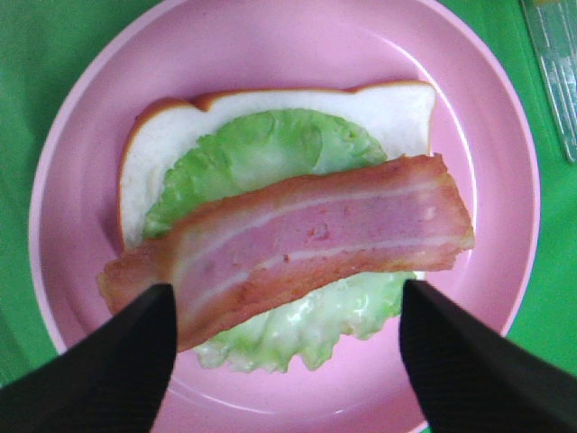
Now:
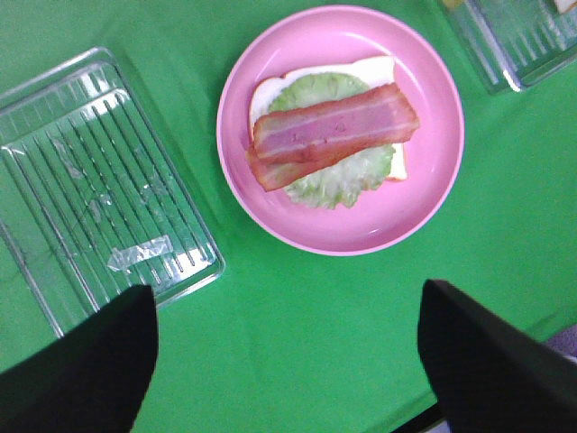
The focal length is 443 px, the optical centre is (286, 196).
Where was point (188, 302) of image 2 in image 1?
out of view
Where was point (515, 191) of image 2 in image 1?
[571, 321]
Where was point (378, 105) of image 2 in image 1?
[399, 195]
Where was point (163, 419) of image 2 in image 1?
out of view
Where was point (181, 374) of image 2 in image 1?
out of view
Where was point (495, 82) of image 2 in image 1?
out of view
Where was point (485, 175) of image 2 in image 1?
[535, 296]
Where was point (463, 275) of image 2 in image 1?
out of view
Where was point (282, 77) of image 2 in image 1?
[202, 107]
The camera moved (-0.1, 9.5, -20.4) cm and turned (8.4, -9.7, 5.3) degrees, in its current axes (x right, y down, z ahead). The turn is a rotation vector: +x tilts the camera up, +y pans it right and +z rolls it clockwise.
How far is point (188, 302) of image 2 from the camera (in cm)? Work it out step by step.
Same point in image 1: out of view, so can't triangulate
Estimated depth ≈ 39.0 cm
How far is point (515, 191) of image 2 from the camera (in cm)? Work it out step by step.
Same point in image 1: (571, 321)
Lens distortion: small
Without the rotation = (571, 321) rotated by (-8.4, 9.7, -5.3) degrees = (729, 382)
Parallax in x = 729 - 515 = 214 px
Pixels from centre = 729 - 286 = 443 px
Depth = (focal length × move right - pixels from centre × move ahead) / parallax = (443 × (-0.1) - 443 × (-20.4)) / 214 = (-44.3 - (-9037.2)) / 214 = 8992.9 / 214 = 42.0 cm
